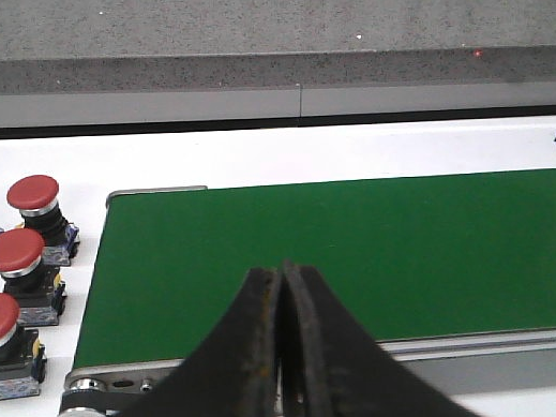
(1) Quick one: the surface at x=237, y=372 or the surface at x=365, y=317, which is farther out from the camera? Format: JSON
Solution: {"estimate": "surface at x=365, y=317"}
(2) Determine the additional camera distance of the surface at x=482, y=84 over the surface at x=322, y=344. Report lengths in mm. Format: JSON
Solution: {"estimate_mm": 510}
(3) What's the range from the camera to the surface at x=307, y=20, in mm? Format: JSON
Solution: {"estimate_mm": 592}
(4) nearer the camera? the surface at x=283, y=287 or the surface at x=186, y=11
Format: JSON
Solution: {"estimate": "surface at x=283, y=287"}
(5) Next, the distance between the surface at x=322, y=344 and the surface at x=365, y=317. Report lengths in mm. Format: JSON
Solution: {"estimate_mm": 262}
